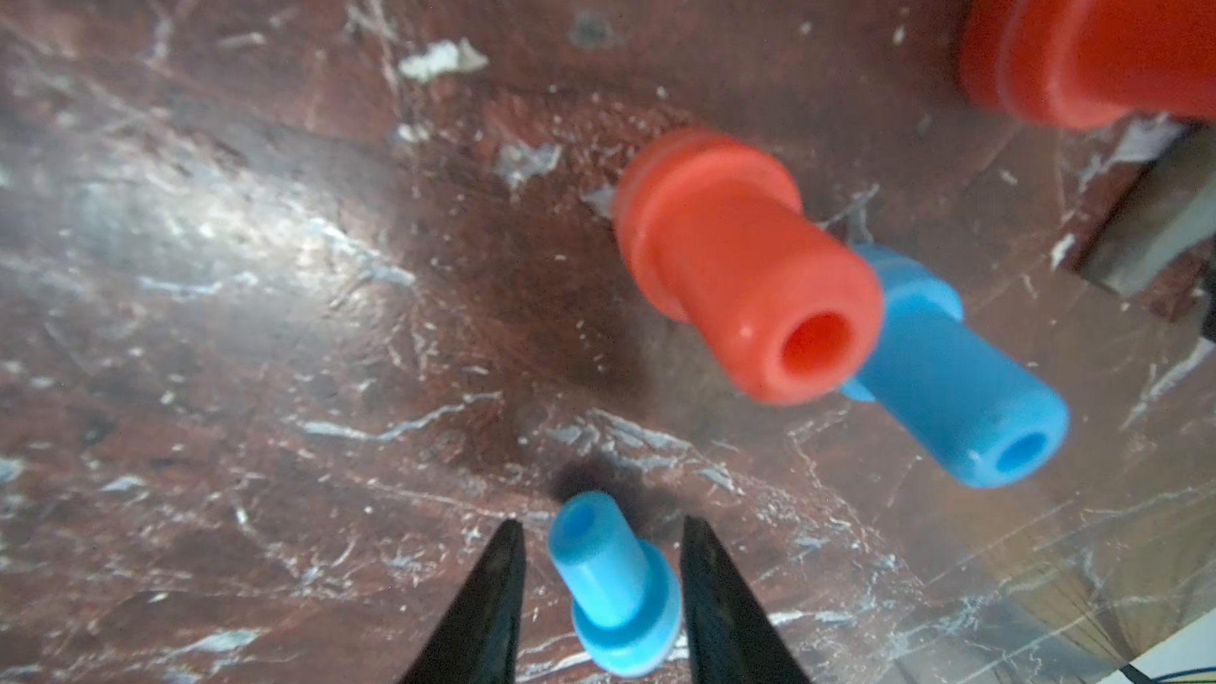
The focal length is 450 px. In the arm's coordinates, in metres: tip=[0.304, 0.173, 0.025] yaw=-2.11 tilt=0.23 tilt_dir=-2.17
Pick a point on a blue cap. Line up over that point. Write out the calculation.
Blue cap: pixel (619, 577)
Spot straight below the gripper: (603, 538)
Gap right in the image ≈ 0.002 m
Gap up in the image ≈ -0.008 m
Image right, in the arm's axes = (cos(yaw), sin(yaw)) = (cos(-2.11), sin(-2.11)) = (-0.513, -0.858)
Image up, in the arm's axes = (-sin(yaw), cos(yaw)) = (0.858, -0.513)
Move = gap right × image right + gap up × image up = 0.002 × (-0.513, -0.858) + (-0.008) × (0.858, -0.513) = (-0.008, 0.002) m
Target = tip + move = (0.304, 0.173) + (-0.008, 0.002) = (0.296, 0.175) m
Distance to move = √((-0.008)² + 0.002²) = 0.008 m
Lined up before the move (within 0.02 m)? 0.008 < 0.02, so yes
